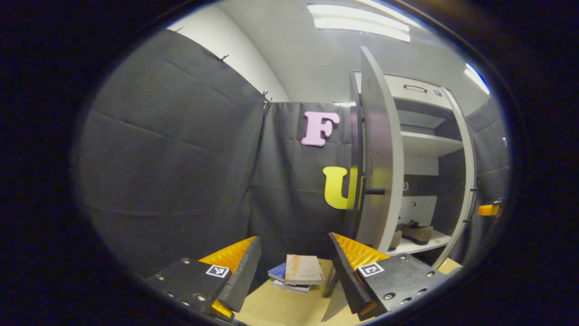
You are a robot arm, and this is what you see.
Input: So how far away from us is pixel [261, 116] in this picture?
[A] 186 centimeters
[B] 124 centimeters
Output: B
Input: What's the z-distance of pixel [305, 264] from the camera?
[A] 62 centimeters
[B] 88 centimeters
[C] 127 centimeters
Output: A
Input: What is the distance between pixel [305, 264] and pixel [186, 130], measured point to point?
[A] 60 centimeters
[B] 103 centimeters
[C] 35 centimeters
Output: B
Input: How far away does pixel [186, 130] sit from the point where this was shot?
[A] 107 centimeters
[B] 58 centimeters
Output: B
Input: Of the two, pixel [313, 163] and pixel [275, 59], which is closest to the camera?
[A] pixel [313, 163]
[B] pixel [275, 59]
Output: A
